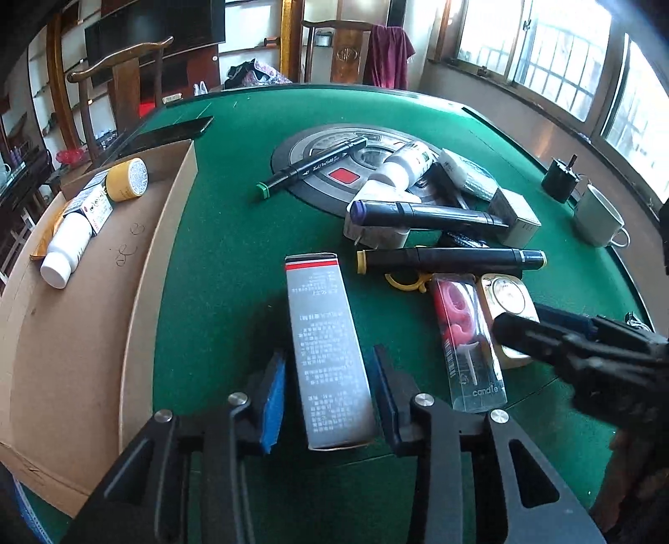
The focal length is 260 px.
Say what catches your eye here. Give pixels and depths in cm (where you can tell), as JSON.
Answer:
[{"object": "white bottle", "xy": [67, 247]}, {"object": "phone", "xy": [167, 134], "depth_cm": 28.1}, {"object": "clear candle box", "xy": [468, 343]}, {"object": "white cup", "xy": [598, 216]}, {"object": "cardboard tray", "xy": [96, 293]}, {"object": "yellow jar", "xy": [126, 180], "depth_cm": 16.6}]

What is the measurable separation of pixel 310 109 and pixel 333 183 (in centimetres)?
24.9

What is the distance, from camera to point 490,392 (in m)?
0.106

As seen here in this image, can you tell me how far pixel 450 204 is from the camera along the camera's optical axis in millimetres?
214

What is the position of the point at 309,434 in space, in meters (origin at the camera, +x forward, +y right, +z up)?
(0.081, -0.008, -0.054)

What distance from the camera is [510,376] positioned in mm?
125

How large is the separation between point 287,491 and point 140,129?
22.66 inches

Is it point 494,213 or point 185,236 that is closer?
point 185,236

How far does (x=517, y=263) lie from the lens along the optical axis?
0.470 feet

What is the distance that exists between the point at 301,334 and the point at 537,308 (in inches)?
6.11

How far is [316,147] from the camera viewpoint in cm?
26.1

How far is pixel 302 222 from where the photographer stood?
187mm

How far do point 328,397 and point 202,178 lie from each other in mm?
235

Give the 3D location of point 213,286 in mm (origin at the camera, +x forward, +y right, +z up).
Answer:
(148, -74, -3)

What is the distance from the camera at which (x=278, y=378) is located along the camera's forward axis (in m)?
0.095

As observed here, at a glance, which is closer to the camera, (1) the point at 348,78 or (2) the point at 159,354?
(2) the point at 159,354

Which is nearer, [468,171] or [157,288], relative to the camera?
[157,288]
